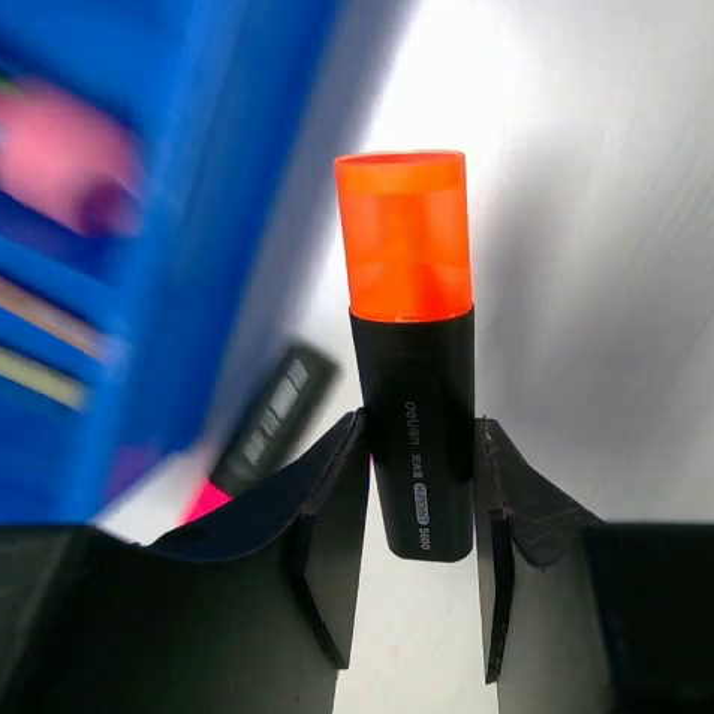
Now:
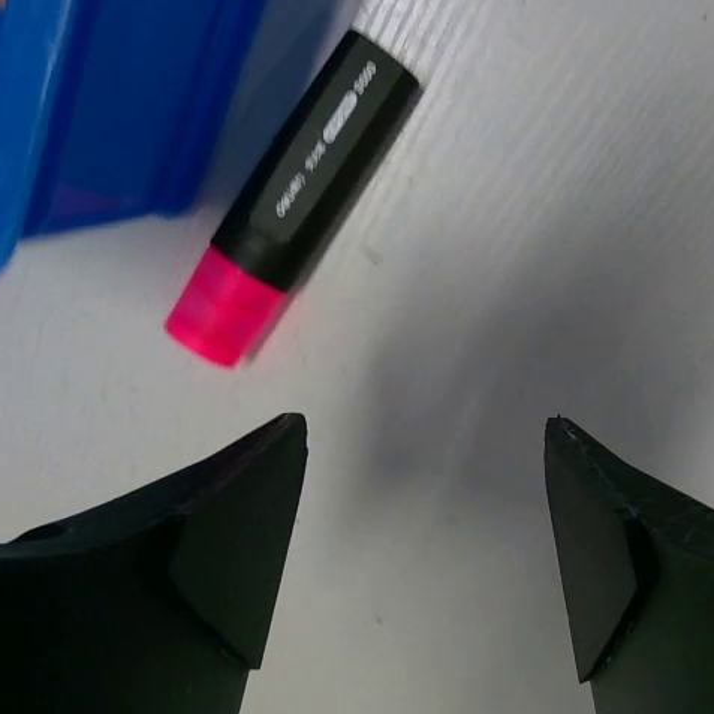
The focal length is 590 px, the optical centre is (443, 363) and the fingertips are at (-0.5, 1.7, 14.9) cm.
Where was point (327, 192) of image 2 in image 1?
[281, 444]
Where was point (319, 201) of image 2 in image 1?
[277, 450]
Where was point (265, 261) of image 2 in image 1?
[242, 491]
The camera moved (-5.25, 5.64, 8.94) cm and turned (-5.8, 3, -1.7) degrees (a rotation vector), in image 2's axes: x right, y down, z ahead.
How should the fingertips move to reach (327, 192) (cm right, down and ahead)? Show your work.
In image 1: (281, 444)
Lens distortion: small
With the camera's turn undone = (281, 444) rotated by (5.8, -3, 1.7) degrees = (247, 379)
Shift in y = 379 − 192 = 187 px
Pixels from centre = 379 − 363 = 16 px
Depth = (focal length × move down − pixels from centre × move ahead) / shift = (590 × 5.64 − 16 × 8.94) / 187 = (3327.6 − 143.04) / 187 = 3184.56 / 187 = 17.0 cm
Right of the camera = (x − centre x) × depth / focal length = (327 − 443) × 17.0 / 590 = -3.3 cm
Down from the camera = (y − centre y) × depth / focal length = (192 − 363) × 17.0 / 590 = -4.9 cm
Offset = (right, down, depth) − fingertips = (-3.3, -4.9, 17.0) − (-0.5, 1.7, 14.9) = (-2.8, -6.6, 2.1) cm
If I closed now, would that point be between the fingertips? no
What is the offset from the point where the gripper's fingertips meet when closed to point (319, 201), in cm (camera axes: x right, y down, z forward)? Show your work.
In image 1: (277, 450)
Lens distortion: small
With the camera's turn undone = (277, 450) rotated by (5.8, -3, 1.7) degrees = (243, 385)
Shift in y = 385 − 201 = 184 px
Pixels from centre = 385 − 363 = 22 px
Depth = (focal length × move down − pixels from centre × move ahead) / shift = (590 × 5.64 − 22 × 8.94) / 184 = (3327.6 − 196.68) / 184 = 3130.92 / 184 = 17.0 cm
Right of the camera = (x − centre x) × depth / focal length = (319 − 443) × 17.0 / 590 = -3.6 cm
Down from the camera = (y − centre y) × depth / focal length = (201 − 363) × 17.0 / 590 = -4.7 cm
Offset = (right, down, depth) − fingertips = (-3.6, -4.7, 17.0) − (-0.5, 1.7, 14.9) = (-3.1, -6.4, 2.1) cm
If I closed now, would that point be between the fingertips? no
